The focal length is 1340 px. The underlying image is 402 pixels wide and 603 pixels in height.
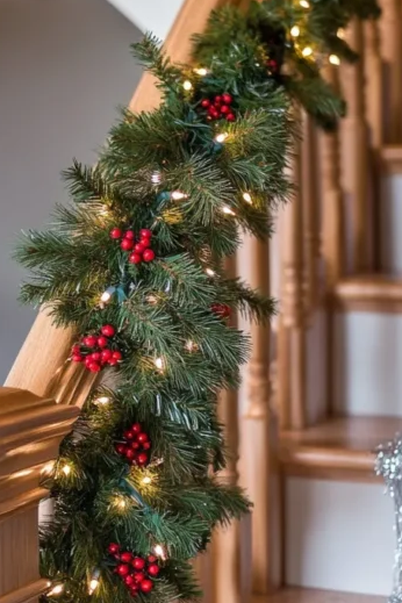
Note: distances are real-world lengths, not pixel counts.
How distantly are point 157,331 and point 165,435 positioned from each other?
15 cm

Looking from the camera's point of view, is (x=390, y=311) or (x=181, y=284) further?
(x=390, y=311)

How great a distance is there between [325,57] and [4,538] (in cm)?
103

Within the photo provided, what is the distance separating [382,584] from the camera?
1.95 metres

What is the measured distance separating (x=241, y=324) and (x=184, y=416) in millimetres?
554

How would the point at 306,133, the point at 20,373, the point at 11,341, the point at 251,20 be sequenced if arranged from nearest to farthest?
the point at 20,373, the point at 251,20, the point at 306,133, the point at 11,341

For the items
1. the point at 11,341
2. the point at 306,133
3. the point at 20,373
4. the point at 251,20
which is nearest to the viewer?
the point at 20,373

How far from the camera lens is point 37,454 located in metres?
1.25

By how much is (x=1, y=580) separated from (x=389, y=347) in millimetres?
1154

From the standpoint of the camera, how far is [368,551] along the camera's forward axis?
1957 mm

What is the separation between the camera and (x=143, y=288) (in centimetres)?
141

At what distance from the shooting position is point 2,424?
1.17 m

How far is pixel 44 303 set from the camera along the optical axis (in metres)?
1.40

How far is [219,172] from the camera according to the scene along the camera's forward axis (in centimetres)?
147

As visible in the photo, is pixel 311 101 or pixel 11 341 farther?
pixel 11 341

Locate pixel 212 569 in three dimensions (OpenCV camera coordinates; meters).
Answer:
(0.01, 0.36, 1.85)

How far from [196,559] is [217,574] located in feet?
0.46

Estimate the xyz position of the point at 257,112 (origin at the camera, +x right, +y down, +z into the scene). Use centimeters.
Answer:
(6, -21, 149)

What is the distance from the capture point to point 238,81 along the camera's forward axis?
156 centimetres

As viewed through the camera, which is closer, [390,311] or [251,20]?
[251,20]

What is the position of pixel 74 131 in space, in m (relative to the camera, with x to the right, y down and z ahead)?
(-0.73, -0.98, 7.73)

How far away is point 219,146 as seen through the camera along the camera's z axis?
1.49 meters

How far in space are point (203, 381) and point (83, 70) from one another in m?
6.46
